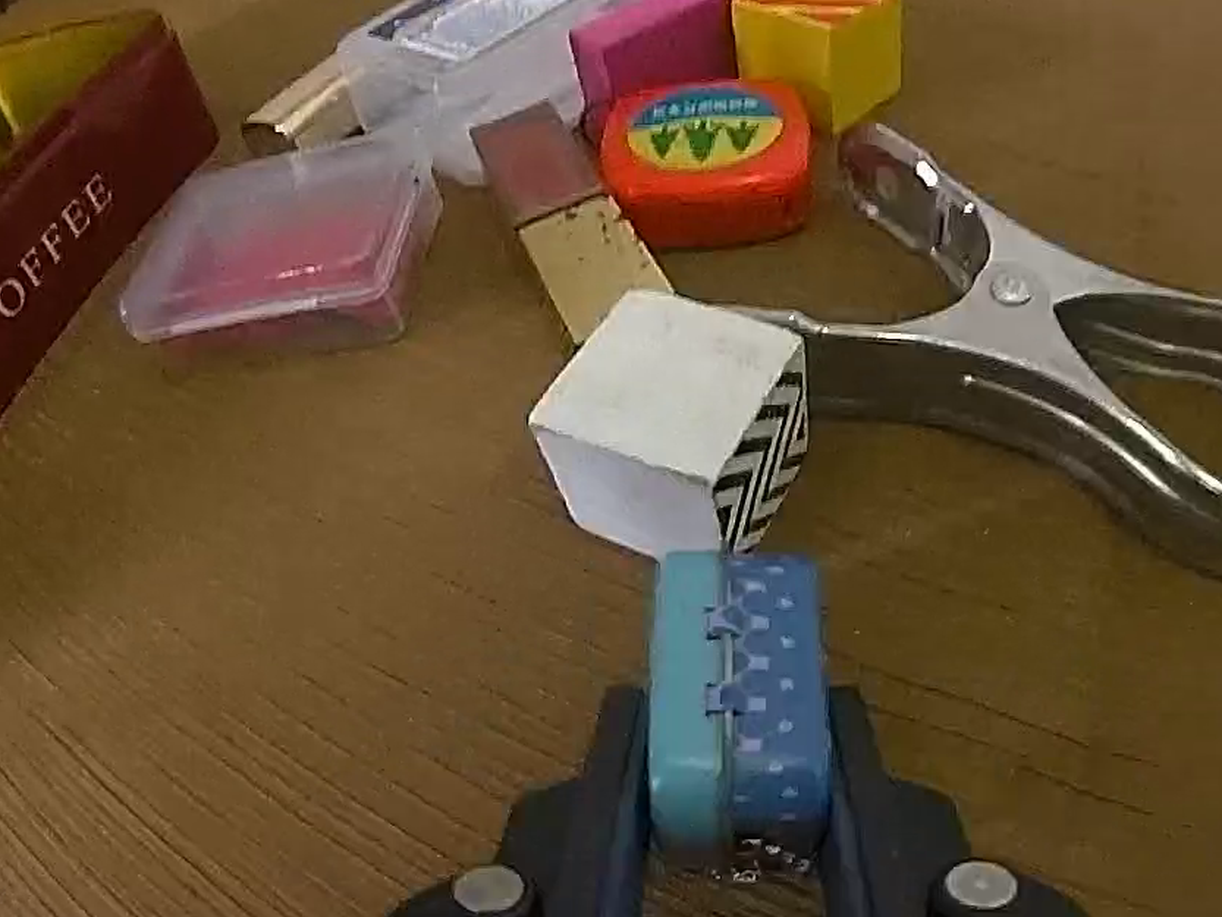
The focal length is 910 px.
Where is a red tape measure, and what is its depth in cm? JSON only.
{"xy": [709, 159], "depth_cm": 17.6}
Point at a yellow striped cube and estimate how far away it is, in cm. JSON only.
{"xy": [819, 34], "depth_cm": 18.7}
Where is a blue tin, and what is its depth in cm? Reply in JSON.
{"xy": [738, 702], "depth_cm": 9.5}
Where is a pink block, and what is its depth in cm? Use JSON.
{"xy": [672, 41], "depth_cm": 20.2}
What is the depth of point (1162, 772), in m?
0.117
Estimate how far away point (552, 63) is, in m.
0.203
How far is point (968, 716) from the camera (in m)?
0.126
